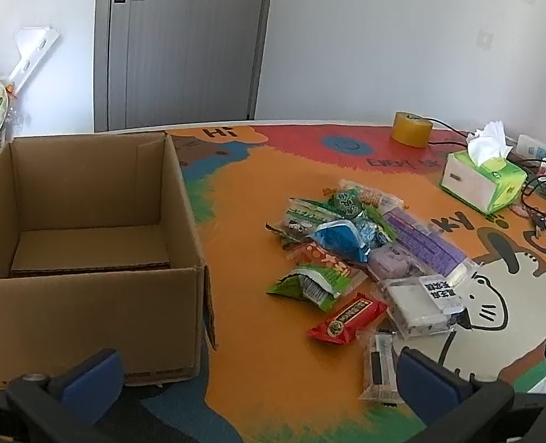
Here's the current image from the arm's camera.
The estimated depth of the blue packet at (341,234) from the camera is thirty-eight centimetres.
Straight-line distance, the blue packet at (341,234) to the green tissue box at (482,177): thirty-one centimetres.
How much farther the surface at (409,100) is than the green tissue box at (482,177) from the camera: seventy-three centimetres.
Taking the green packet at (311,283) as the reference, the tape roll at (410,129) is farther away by forty-four centimetres.
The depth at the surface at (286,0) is one hundred eighty-four centimetres.
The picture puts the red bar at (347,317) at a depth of thirty-one centimetres.
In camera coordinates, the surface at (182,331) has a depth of twenty-three centimetres.
